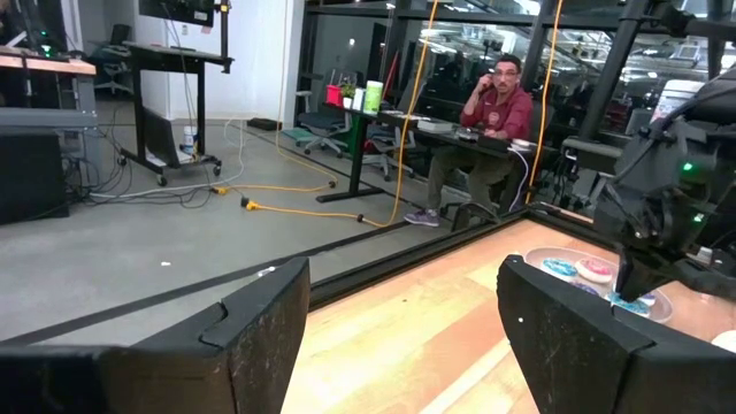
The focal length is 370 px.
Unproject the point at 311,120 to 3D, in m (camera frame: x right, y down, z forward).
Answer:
(-0.577, -0.876, 3.570)

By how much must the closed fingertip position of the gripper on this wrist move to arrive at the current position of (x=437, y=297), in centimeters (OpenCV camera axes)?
(6.9, 8.3, 33.6)

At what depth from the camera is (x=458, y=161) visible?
7.572 feet

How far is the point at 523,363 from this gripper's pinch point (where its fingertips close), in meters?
0.038

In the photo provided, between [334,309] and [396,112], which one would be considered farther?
[396,112]

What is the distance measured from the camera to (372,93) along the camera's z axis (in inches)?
94.11

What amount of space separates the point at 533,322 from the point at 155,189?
9.483 feet

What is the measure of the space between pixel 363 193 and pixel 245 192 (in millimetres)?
937

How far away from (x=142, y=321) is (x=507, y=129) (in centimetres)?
200.0

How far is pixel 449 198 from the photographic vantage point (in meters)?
2.998

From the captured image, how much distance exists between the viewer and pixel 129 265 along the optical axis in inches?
67.49

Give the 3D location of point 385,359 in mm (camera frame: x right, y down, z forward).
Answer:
(13, 134, 337)

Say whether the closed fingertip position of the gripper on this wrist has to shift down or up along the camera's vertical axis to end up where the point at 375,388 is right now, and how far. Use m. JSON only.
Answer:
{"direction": "down", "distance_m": 0.126}

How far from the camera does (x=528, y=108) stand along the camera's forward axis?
2116mm

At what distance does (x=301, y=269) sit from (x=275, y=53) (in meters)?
4.374

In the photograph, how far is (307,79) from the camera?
14.047 feet

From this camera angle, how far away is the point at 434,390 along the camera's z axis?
311 millimetres

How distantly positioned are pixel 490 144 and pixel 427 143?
28.72 inches

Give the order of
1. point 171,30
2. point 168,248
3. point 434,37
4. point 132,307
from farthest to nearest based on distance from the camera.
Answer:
1. point 434,37
2. point 171,30
3. point 168,248
4. point 132,307

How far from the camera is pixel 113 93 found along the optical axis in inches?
146.34

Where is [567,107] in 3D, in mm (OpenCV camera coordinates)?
(1516, -804, 2858)

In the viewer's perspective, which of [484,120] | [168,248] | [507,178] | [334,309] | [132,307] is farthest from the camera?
[484,120]

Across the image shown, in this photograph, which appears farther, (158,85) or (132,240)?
(158,85)

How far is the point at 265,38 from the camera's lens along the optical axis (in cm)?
387.2

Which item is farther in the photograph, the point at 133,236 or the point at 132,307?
the point at 133,236

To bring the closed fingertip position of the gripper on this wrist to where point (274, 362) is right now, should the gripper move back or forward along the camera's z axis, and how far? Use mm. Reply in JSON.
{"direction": "back", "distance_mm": 32}

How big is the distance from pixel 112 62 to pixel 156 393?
4.482 m
